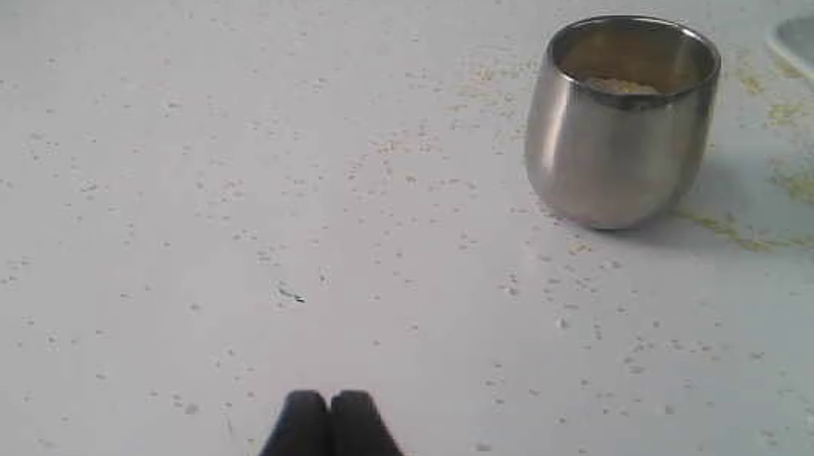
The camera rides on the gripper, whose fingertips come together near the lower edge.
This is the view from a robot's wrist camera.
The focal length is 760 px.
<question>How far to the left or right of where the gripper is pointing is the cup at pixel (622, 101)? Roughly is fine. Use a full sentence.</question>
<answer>The side offset from the fingertips to the cup at pixel (622, 101) works out to 12 centimeters right.</answer>
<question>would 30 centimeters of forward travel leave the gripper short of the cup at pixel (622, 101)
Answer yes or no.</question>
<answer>No</answer>
